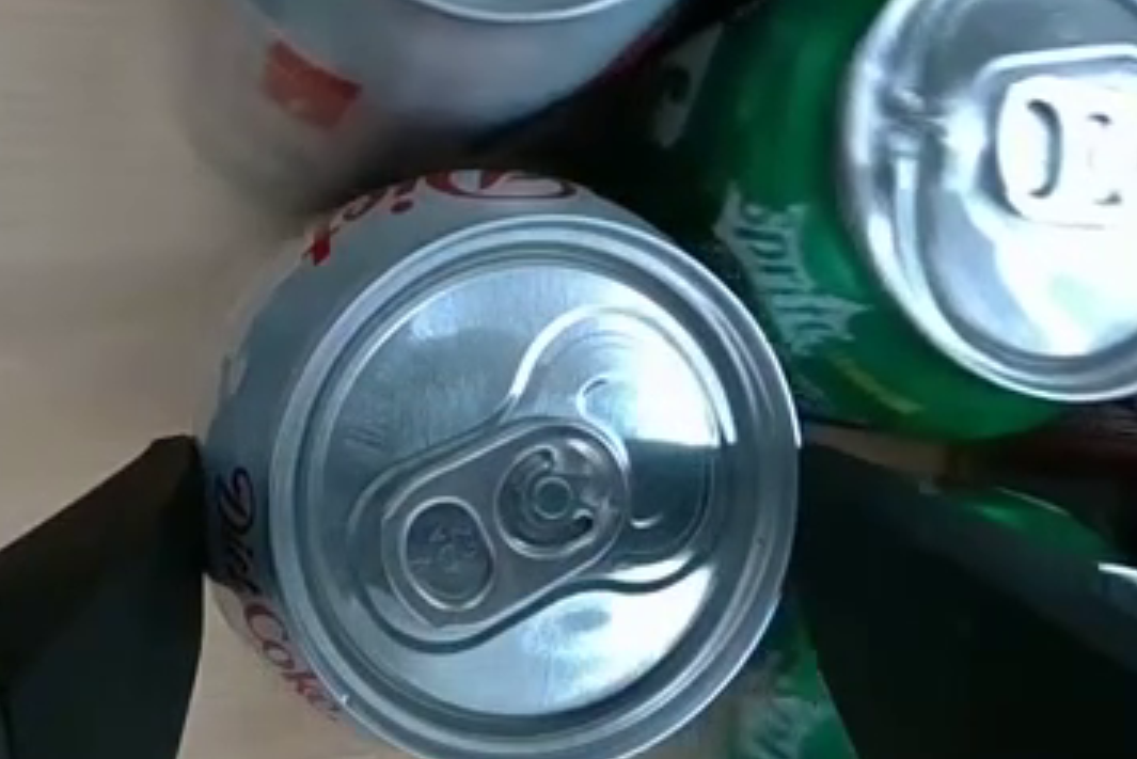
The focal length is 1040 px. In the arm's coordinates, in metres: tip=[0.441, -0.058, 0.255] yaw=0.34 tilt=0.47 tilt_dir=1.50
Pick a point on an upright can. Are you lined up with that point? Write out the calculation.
Upright can: pixel (498, 475)
Going straight down, the gripper lands at: (527, 480)
Gap right in the picture ≈ -0.007 m
Gap up in the picture ≈ 0.001 m
Picture right, in the arm's axes = (cos(yaw), sin(yaw)) = (cos(0.34), sin(0.34)) = (0.943, 0.333)
Picture up, in the arm's axes = (-sin(yaw), cos(yaw)) = (-0.333, 0.943)
Move = gap right × picture right + gap up × picture up = -0.007 × (0.943, 0.333) + 0.001 × (-0.333, 0.943) = (-0.007, -0.001) m
Goal = tip + move = (0.441, -0.058) + (-0.007, -0.001) = (0.434, -0.059) m
Distance to move = √((-0.007)² + (-0.001)²) = 0.007 m
Lined up (within 0.02 m)? 0.007 < 0.02, so yes
